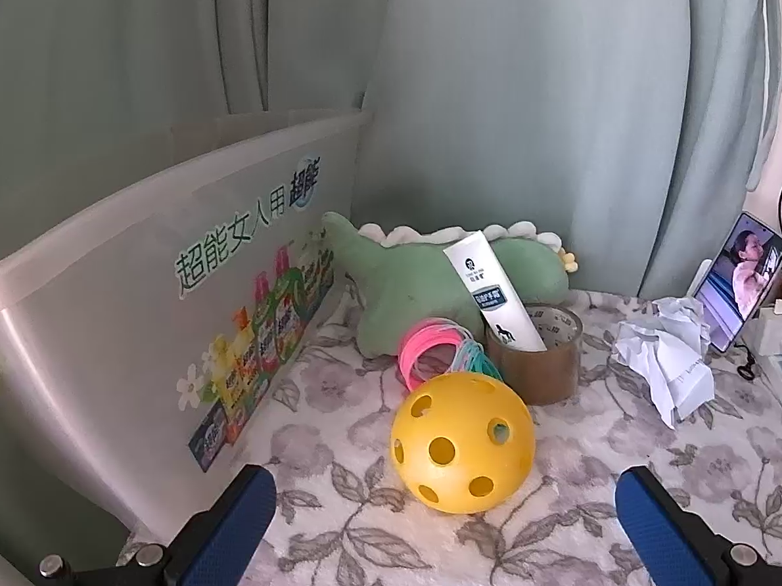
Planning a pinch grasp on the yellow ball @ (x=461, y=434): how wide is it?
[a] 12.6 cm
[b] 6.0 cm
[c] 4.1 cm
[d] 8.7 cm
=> d
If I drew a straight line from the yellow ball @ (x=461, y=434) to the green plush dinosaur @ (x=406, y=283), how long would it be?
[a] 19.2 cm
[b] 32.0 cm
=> a
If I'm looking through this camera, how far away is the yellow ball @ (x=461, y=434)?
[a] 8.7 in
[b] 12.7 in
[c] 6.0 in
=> a
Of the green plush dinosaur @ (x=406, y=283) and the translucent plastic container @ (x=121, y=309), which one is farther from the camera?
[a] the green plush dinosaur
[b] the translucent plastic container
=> a
